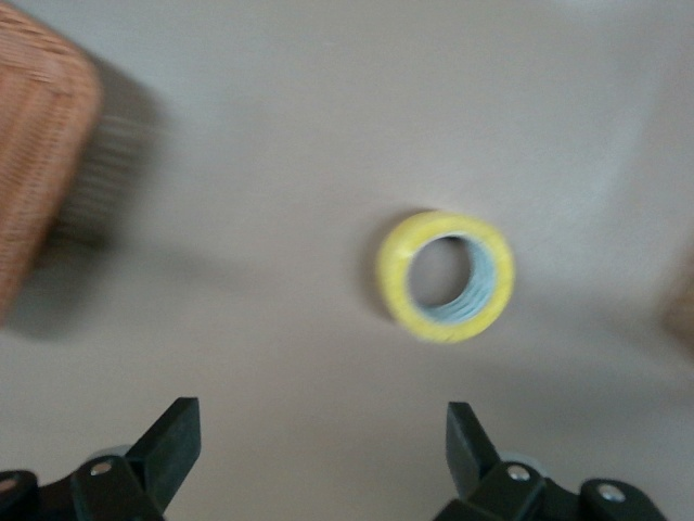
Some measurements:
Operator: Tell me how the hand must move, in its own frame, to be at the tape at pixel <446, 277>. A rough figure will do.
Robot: 10 cm to the right / 3 cm up / 24 cm forward
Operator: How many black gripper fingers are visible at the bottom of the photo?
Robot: Two gripper fingers
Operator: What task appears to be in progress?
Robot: Reaching for a roll of tape
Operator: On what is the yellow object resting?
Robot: The yellow object is resting on a plain grey surface.
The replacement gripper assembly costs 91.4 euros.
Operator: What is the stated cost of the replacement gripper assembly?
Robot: The replacement gripper assembly costs 91.4 euros.
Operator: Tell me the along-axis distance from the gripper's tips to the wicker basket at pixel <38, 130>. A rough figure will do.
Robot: About 19 cm
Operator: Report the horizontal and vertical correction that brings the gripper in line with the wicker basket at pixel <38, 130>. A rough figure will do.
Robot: 24 cm to the left / 15 cm up
